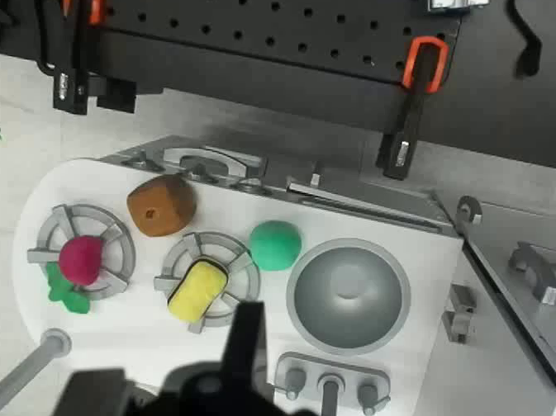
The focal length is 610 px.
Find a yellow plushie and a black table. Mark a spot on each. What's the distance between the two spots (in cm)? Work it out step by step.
Yellow plushie: pixel (199, 290), depth ≈ 74.4 cm
Black table: pixel (292, 69), depth ≈ 48.0 cm
Gap in the image plane ≈ 22.7 cm
Depth gap = 74.4 − 48.0 = 26.4 cm
Total distance = √(gap in the image plane² + depth gap²) = √(22.7² + 26.4²) = 34.8 cm
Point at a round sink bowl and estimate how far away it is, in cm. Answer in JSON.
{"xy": [347, 324], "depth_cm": 81.6}
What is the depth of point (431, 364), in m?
0.801
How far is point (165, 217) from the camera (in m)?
0.736
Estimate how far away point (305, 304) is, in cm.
80.8
